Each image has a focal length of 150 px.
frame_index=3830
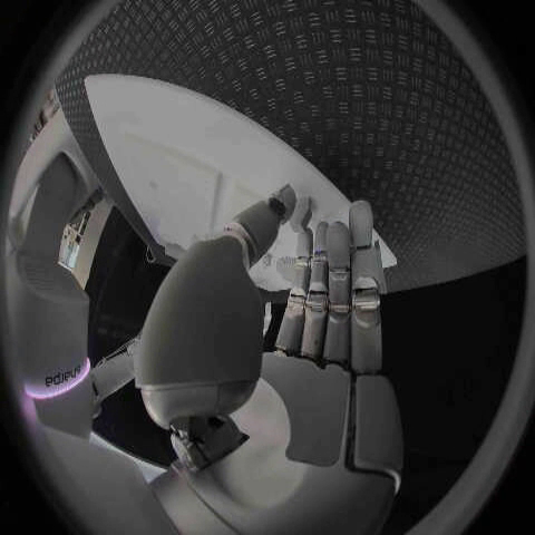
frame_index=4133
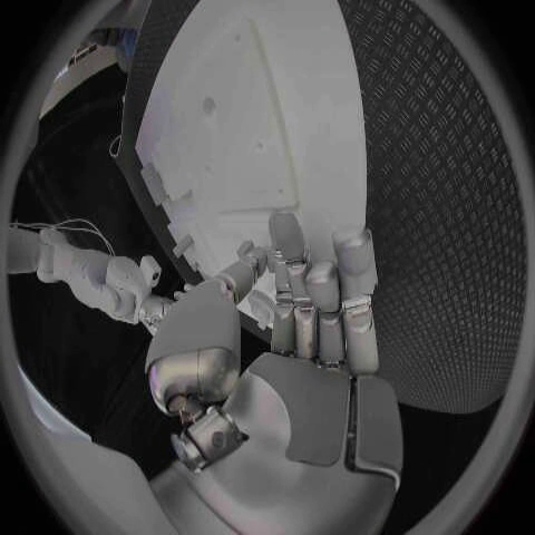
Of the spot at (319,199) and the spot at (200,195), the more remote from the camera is the spot at (200,195).
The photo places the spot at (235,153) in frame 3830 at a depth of 10.3 cm.
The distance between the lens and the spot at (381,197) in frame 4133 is 7.7 cm.
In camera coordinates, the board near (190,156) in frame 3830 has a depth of 10.8 cm.
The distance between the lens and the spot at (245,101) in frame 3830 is 7.3 cm.
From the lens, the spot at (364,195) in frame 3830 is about 10.8 cm away.
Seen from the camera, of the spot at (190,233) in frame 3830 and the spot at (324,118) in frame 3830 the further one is the spot at (190,233) in frame 3830.
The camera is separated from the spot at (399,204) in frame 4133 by 7.1 cm.
